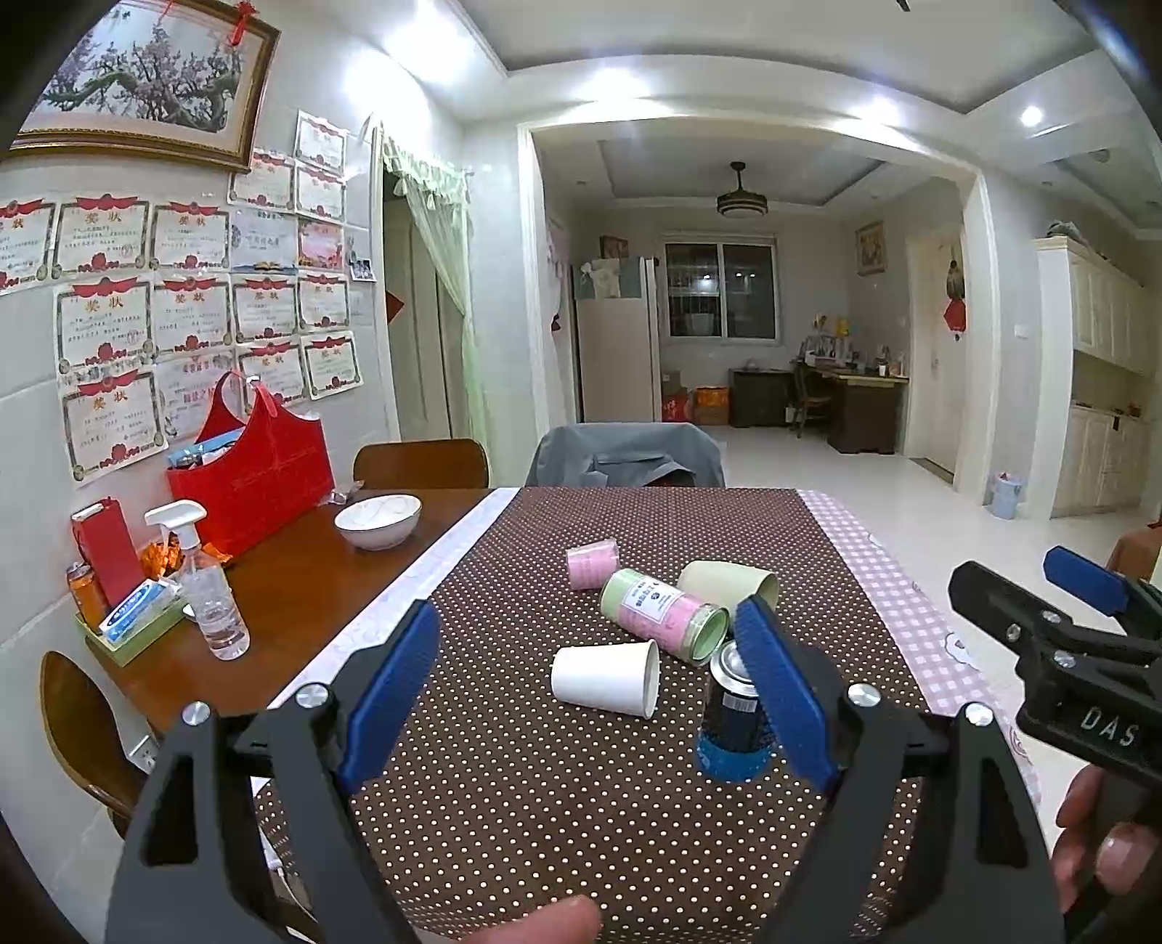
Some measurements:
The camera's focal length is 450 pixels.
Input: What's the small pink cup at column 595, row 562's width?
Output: Best guess: 6.3 cm.
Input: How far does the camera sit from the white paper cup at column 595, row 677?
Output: About 35.7 cm.
